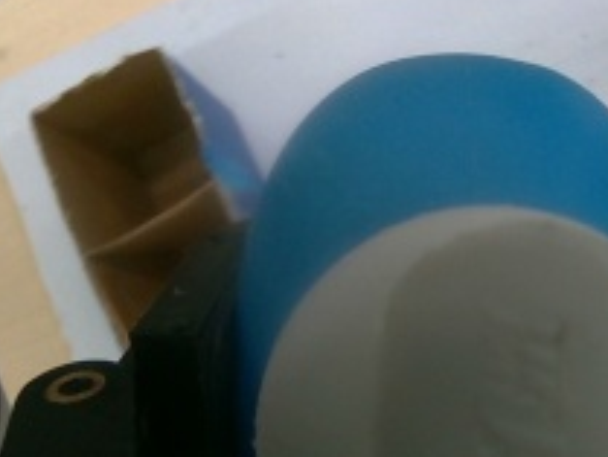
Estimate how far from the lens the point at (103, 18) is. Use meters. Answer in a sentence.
From the lens, the point at (103, 18) is about 0.609 metres away.

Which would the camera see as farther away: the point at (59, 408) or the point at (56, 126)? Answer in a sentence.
Out of the point at (59, 408) and the point at (56, 126), the one further from the camera is the point at (56, 126).

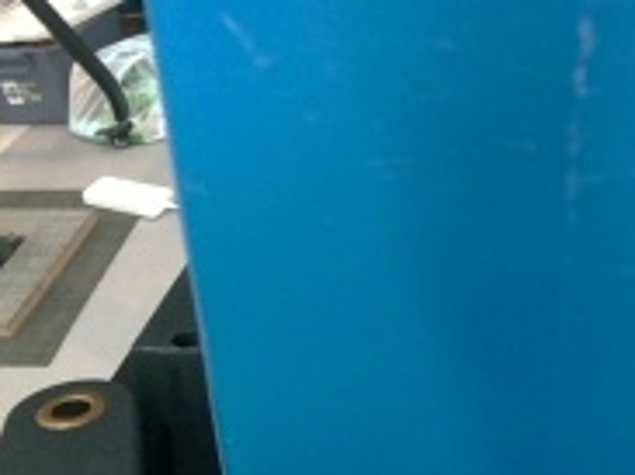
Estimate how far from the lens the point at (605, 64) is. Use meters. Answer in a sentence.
From the lens, the point at (605, 64) is about 0.044 metres away.

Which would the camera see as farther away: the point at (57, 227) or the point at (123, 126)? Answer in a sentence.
Out of the point at (57, 227) and the point at (123, 126), the one further from the camera is the point at (123, 126).

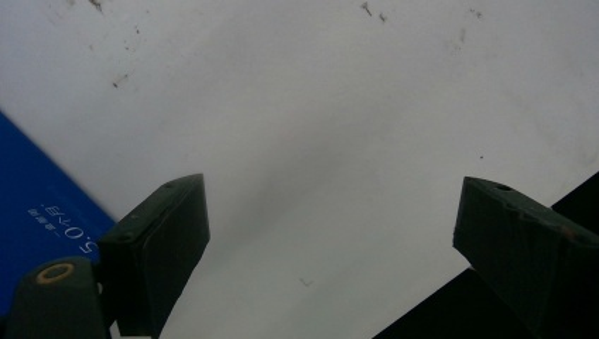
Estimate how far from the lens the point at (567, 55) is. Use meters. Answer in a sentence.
From the lens, the point at (567, 55) is about 0.172 metres away.

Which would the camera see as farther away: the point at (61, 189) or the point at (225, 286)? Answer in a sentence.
Out of the point at (61, 189) and the point at (225, 286), the one further from the camera is the point at (225, 286).

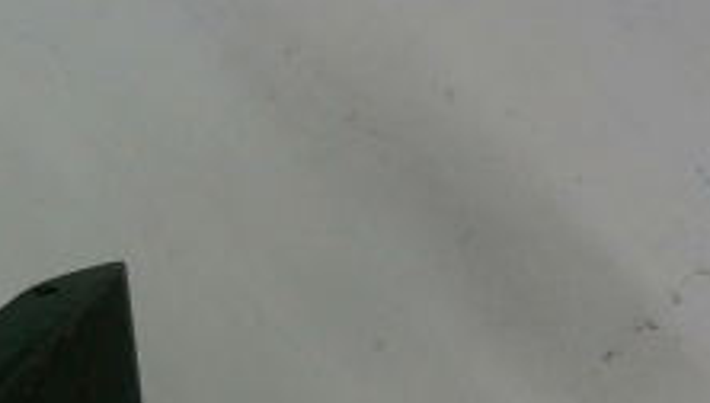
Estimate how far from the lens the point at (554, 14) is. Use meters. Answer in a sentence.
From the lens, the point at (554, 14) is about 0.161 metres away.

